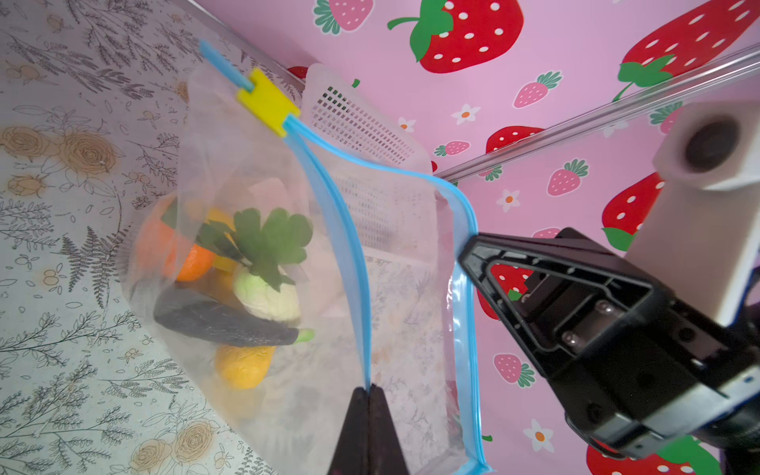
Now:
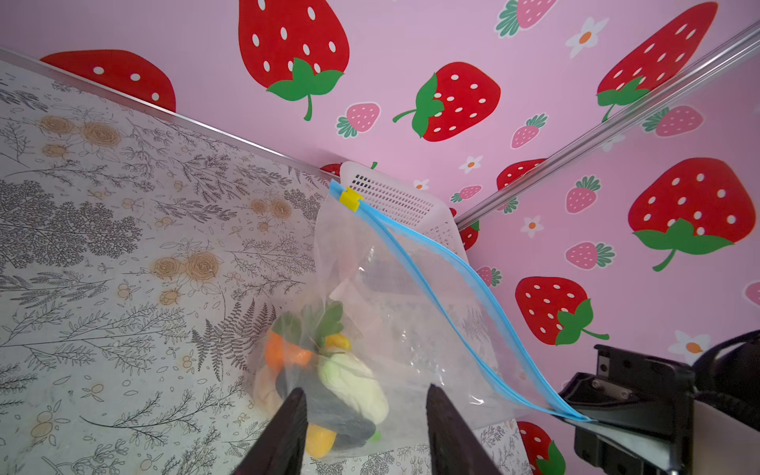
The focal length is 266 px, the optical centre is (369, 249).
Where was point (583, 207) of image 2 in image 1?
[564, 192]
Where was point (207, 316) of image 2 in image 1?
[90, 223]
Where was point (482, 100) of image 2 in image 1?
[499, 30]
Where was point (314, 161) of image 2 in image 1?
[278, 55]
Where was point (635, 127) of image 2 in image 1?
[642, 116]
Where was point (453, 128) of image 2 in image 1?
[456, 60]
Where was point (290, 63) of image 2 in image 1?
out of view
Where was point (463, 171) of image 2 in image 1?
[455, 120]
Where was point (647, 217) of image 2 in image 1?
[621, 216]
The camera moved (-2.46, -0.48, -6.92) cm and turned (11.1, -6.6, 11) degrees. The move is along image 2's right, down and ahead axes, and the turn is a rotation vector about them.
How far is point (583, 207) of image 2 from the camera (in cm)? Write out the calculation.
Match in image 1: (564, 192)
Lens distortion: small
Corrected for the turn = (564, 192) rotated by (-11.1, 6.6, -11) degrees = (596, 200)
Shift in x = 596 - 583 = 13 px
Pixels from centre = 596 - 369 = 227 px
Depth = (focal length × move right - pixels from centre × move ahead) / shift = (266 × (-2.46) - 227 × (-6.92)) / 13 = (-654.36 - (-1570.84)) / 13 = 916.48 / 13 = 70.5 cm
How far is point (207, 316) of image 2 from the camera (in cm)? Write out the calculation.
Match in image 1: (90, 223)
Lens distortion: small
Corrected for the turn = (90, 223) rotated by (-11.1, 6.6, -11) degrees = (148, 321)
Shift in x = 148 - 207 = -59 px
Pixels from centre = 148 - 369 = -221 px
Depth = (focal length × move right - pixels from centre × move ahead) / shift = (266 × (-2.46) - (-221) × (-6.92)) / (-59) = (-654.36 - 1529.32) / (-59) = -2183.68 / (-59) = 37.0 cm
